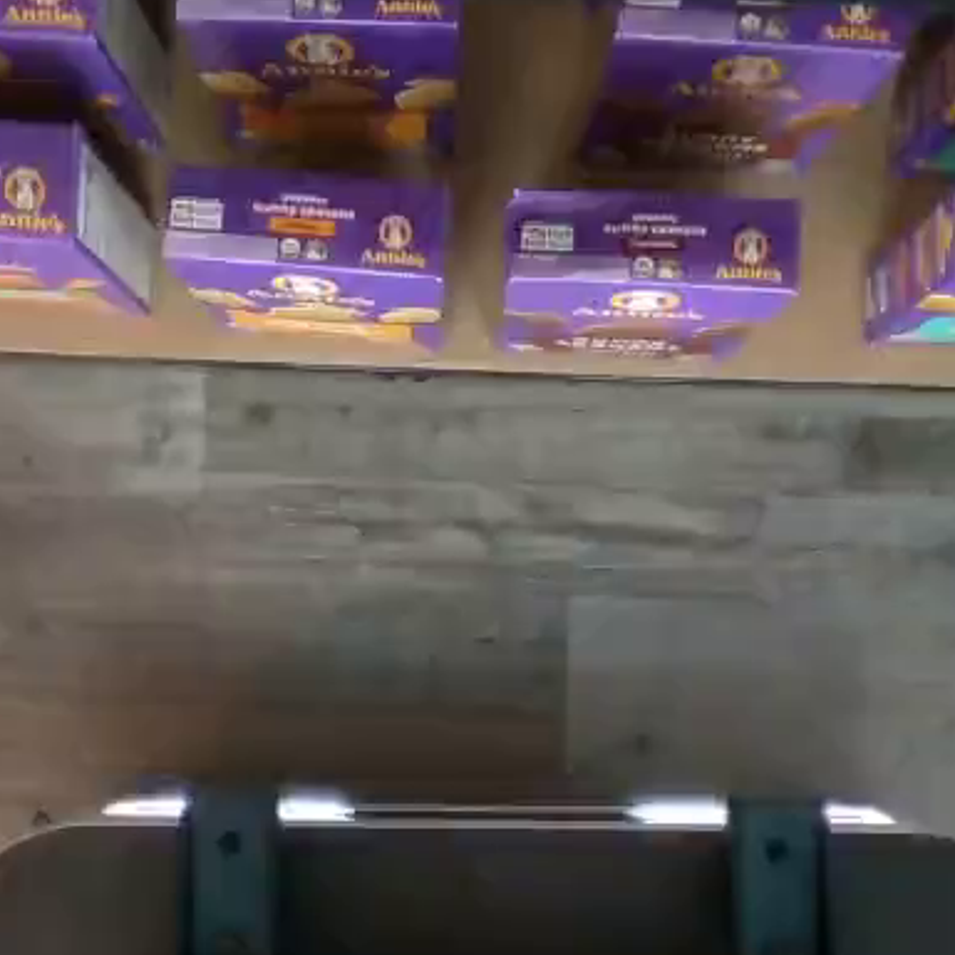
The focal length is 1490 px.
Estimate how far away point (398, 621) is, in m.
1.001
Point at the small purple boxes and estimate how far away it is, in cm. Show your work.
Pixel: (306, 259)
Edge pixels: (167, 238), (442, 255)
Apparent size = sqrt((442 - 167)**2 + (255 - 238)**2) = 276 px
Physical size ~ 13.4 cm
Distance = focal length * physical size / apparent size = 1490 * 13.4 / 276 = 72.3 cm
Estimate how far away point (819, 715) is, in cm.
99.3
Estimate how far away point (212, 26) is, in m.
0.747
